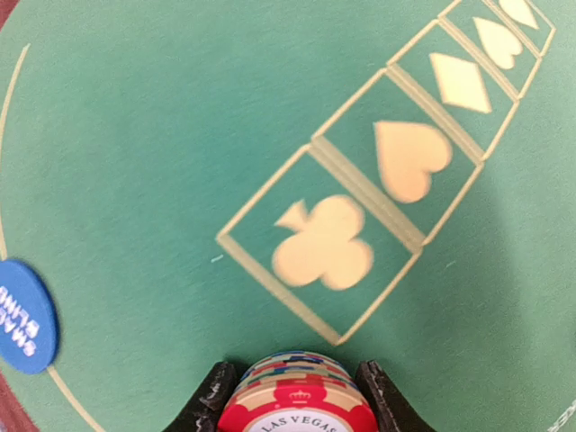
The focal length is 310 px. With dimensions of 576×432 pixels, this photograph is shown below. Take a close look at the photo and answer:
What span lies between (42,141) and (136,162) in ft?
0.165

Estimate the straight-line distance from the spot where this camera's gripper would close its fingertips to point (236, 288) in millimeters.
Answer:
37

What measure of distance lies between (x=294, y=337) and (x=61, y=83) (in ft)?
0.459

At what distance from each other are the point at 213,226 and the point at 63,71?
3.94 inches

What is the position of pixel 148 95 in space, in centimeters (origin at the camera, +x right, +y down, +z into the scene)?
(-5.4, -4.4, 9.9)

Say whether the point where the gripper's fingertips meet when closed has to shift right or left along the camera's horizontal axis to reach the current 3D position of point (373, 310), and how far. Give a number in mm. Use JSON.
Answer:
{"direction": "right", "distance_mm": 26}

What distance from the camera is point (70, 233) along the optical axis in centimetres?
9.3

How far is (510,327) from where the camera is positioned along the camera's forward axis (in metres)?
0.101

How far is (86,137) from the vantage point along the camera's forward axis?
0.315 feet

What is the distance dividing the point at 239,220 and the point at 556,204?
0.143 meters

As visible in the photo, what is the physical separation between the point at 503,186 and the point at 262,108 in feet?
0.331

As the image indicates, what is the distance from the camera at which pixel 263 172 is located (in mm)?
99

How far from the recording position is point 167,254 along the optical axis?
95 millimetres

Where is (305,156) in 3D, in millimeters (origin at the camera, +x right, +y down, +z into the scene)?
(4, -20, 101)

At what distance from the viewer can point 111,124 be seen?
0.318 feet

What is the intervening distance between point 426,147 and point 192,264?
0.092 m

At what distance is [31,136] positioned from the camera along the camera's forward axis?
0.309ft

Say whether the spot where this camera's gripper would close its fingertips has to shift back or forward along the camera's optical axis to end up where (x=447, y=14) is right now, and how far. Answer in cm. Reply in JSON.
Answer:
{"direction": "forward", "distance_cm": 1.8}

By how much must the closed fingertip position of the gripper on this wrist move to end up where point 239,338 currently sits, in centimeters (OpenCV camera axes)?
(-1.9, -1.4, 0.3)

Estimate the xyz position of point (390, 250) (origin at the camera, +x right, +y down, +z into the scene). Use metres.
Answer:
(0.033, 0.012, 0.100)

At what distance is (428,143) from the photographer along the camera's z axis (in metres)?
0.104

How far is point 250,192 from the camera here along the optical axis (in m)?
0.099
